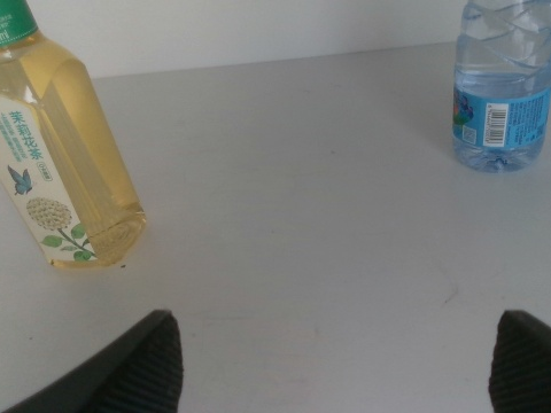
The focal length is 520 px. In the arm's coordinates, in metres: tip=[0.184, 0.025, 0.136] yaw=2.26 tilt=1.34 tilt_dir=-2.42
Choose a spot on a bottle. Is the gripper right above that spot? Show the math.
Bottle: pixel (26, 103)
Going straight down, the gripper lands: below the picture
Error right in the picture ≈ -0.158 m
Error up in the picture ≈ 0.175 m
Picture right, in the arm's axes = (cos(yaw), sin(yaw)) = (cos(2.26), sin(2.26)) = (-0.636, 0.772)
Picture up, in the arm's axes = (-sin(yaw), cos(yaw)) = (-0.772, -0.636)
Move = error right · picture right + error up · picture up = -0.158 · (-0.636, 0.772) + 0.175 · (-0.772, -0.636) = (-0.035, -0.233) m
Target = tip + move = (0.184, 0.025) + (-0.035, -0.233) = (0.149, -0.208) m
Length of the move = √((-0.035)² + (-0.233)²) = 0.236 m
Lined up (within 0.02 m)? 0.236 ≥ 0.02, so no
